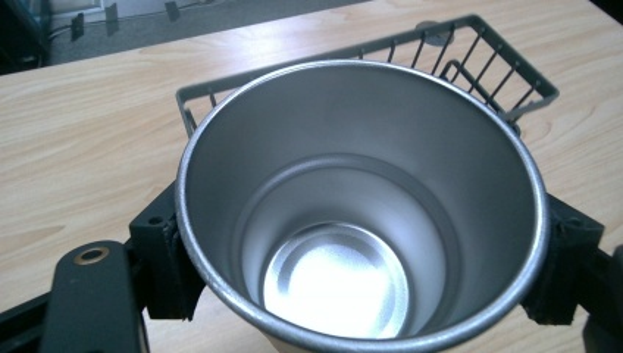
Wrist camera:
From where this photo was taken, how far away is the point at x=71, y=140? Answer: The depth is 29.4cm.
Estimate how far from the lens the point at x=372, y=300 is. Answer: 11.3cm or so.
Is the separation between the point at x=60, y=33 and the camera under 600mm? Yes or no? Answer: No
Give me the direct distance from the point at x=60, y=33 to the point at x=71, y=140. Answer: 135.1cm
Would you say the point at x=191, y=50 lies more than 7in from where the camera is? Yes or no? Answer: Yes
